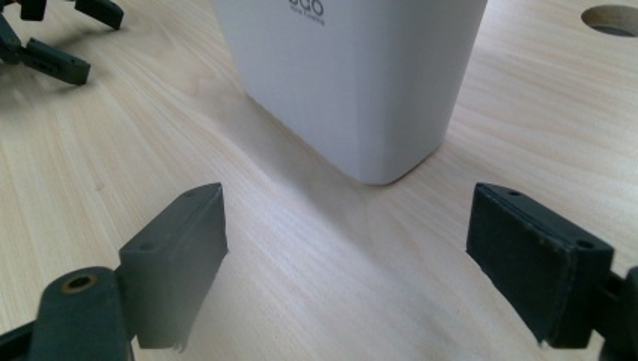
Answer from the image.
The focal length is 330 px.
Which object has the greater depth, pixel 154,288 or pixel 349,241?
A) pixel 349,241
B) pixel 154,288
A
Now find how far pixel 154,288 is from pixel 331,160.
A) 53.2 centimeters
B) 107.4 centimeters
C) 26.4 centimeters
D) 13.1 centimeters
D
Tell me if pixel 178,27 is nearer to the camera than 46 centimeters.
A) No
B) Yes
B
Find the real distance, not the image one, between pixel 349,241 and pixel 509,53.
A) 30.1 centimeters
B) 8.1 centimeters
C) 12.5 centimeters
D) 19.4 centimeters
D
From this vantage point, how far off is pixel 509,53?
A) 64.7 centimeters
B) 39.5 centimeters
C) 24.1 centimeters
C
How do pixel 480,146 and pixel 115,118 compare, which is closer to the camera?
A) pixel 480,146
B) pixel 115,118
A
camera to pixel 331,160 distance pls
A) 18.4 centimeters
B) 8.6 centimeters
C) 39.3 centimeters
D) 4.0 centimeters
A
